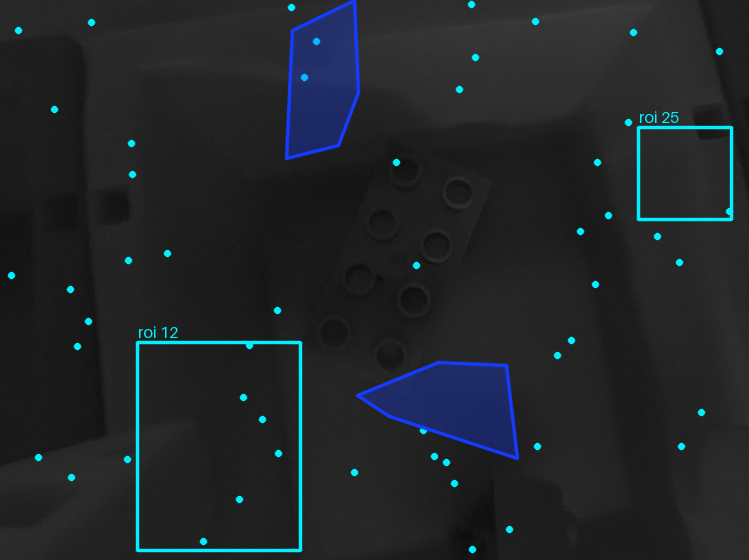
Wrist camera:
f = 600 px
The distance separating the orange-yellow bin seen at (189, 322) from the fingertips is 59 millimeters.
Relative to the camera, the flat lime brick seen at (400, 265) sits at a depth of 162 millimeters.
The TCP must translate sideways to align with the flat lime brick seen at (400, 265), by 15 millimeters left.
